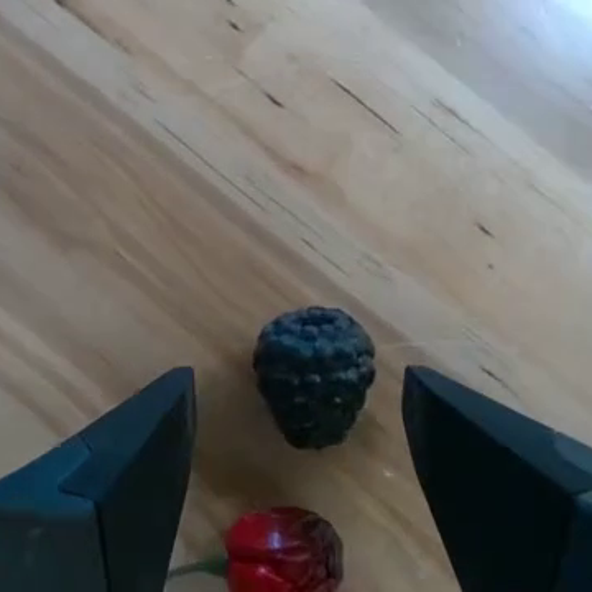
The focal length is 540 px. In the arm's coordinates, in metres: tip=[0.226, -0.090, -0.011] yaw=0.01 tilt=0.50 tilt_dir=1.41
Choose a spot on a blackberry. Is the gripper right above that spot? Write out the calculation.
Blackberry: pixel (314, 377)
Going straight down, the gripper lands at: (306, 390)
Error right in the picture ≈ -0.001 m
Error up in the picture ≈ 0.003 m
Picture right, in the arm's axes = (cos(yaw), sin(yaw)) = (cos(0.01), sin(0.01)) = (1.000, 0.010)
Picture up, in the arm's axes = (-sin(yaw), cos(yaw)) = (-0.010, 1.000)
Move = error right · picture right + error up · picture up = -0.001 · (1.000, 0.010) + 0.003 · (-0.010, 1.000) = (-0.001, 0.003) m
Target = tip + move = (0.226, -0.090) + (-0.001, 0.003) = (0.225, -0.087) m
Length of the move = √((-0.001)² + 0.003²) = 0.003 m
Lined up (within 0.02 m)? 0.003 < 0.02, so yes
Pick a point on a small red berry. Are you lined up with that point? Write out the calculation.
Small red berry: pixel (282, 551)
Going straight down, the gripper lands at: (306, 390)
Error right in the picture ≈ -0.006 m
Error up in the picture ≈ -0.028 m
Picture right, in the arm's axes = (cos(yaw), sin(yaw)) = (cos(0.01), sin(0.01)) = (1.000, 0.010)
Picture up, in the arm's axes = (-sin(yaw), cos(yaw)) = (-0.010, 1.000)
Move = error right · picture right + error up · picture up = -0.006 · (1.000, 0.010) + (-0.028) · (-0.010, 1.000) = (-0.006, -0.028) m
Target = tip + move = (0.226, -0.090) + (-0.006, -0.028) = (0.220, -0.118) m
Length of the move = √((-0.006)² + (-0.028)²) = 0.029 m
Lined up (within 0.02 m)? 0.029 ≥ 0.02, so no
